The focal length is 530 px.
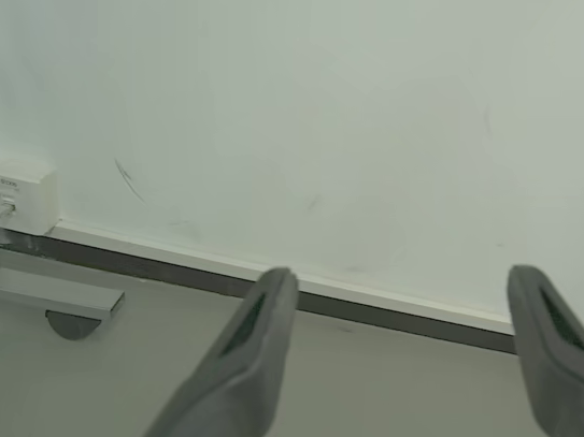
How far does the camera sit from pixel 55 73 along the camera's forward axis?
73.4 centimetres

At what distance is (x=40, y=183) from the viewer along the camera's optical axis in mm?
778

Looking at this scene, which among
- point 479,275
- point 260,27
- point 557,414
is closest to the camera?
point 557,414

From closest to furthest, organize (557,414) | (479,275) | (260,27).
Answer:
1. (557,414)
2. (260,27)
3. (479,275)

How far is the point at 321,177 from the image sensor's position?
0.725 m

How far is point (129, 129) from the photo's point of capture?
2.467 ft

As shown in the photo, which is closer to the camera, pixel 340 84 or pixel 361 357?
pixel 340 84

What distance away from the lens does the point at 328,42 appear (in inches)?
25.05

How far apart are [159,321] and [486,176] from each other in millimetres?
509

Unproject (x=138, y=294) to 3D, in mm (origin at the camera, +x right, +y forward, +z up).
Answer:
(-227, 842, -117)

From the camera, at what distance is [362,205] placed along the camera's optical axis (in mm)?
732

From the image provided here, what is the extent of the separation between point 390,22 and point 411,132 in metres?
0.137

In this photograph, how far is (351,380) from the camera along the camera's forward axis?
73.2 cm

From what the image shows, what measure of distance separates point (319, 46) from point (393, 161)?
0.561 ft

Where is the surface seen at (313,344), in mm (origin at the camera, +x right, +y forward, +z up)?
(33, 786, -189)

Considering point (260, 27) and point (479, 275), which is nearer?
point (260, 27)

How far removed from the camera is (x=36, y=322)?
0.773m

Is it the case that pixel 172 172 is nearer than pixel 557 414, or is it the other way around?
pixel 557 414

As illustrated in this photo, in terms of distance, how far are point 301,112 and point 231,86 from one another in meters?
0.092

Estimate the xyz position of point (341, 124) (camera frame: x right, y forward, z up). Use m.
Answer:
(0.065, 0.682, 0.122)

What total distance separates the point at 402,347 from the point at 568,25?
0.506 meters

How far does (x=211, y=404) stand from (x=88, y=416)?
65.2 centimetres

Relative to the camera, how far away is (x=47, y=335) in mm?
757
